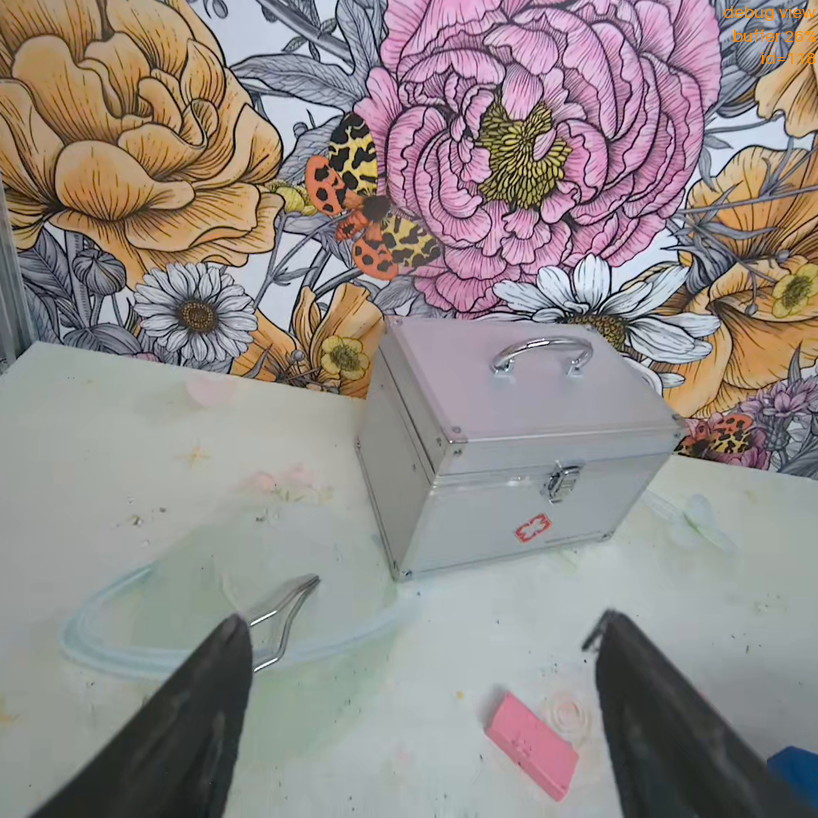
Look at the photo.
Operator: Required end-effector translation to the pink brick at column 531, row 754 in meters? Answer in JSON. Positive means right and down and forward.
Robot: {"right_m": 0.075, "down_m": 0.286, "forward_m": 0.127}
